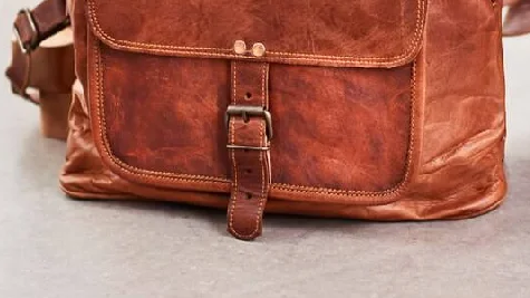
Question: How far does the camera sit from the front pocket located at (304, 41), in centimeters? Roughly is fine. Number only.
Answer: 133

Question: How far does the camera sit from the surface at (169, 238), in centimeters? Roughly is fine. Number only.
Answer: 134

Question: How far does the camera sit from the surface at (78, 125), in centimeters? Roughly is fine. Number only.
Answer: 140

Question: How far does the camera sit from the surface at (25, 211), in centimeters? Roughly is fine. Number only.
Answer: 138

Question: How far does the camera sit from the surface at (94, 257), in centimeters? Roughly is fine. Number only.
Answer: 131

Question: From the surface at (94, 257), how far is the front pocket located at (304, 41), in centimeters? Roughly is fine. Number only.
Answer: 19

